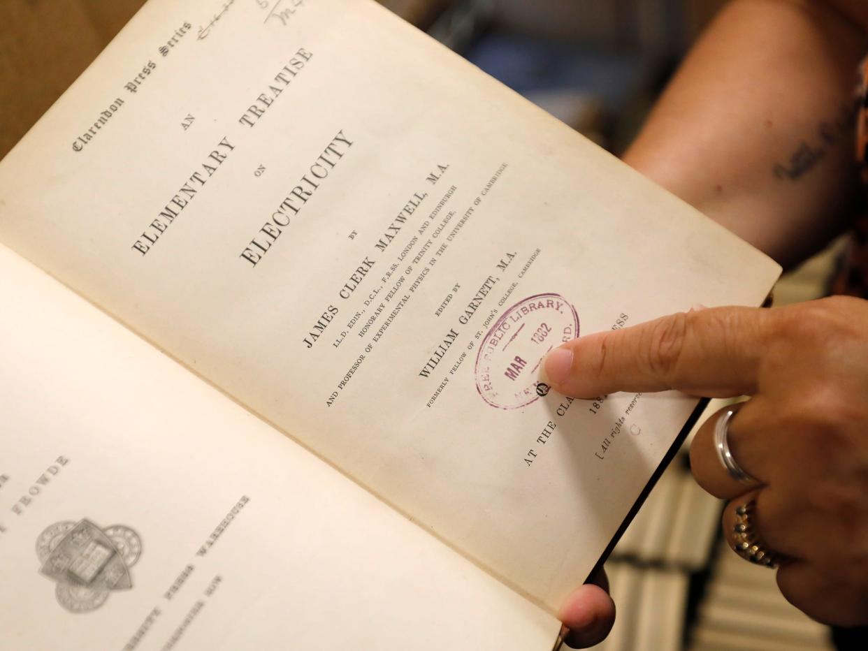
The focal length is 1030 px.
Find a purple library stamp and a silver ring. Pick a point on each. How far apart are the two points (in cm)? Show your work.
Purple library stamp: pixel (523, 349), depth ≈ 33.0 cm
Silver ring: pixel (725, 450), depth ≈ 32.3 cm
Gap across the image ≈ 7.0 cm
Depth gap = 33.0 − 32.3 = 0.7 cm
Distance = √(gap across the image² + depth gap²) = √(7.0² + 0.7²) = 7.0 cm
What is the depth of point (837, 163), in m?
0.407
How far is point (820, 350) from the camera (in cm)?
29.6
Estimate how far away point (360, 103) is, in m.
0.330
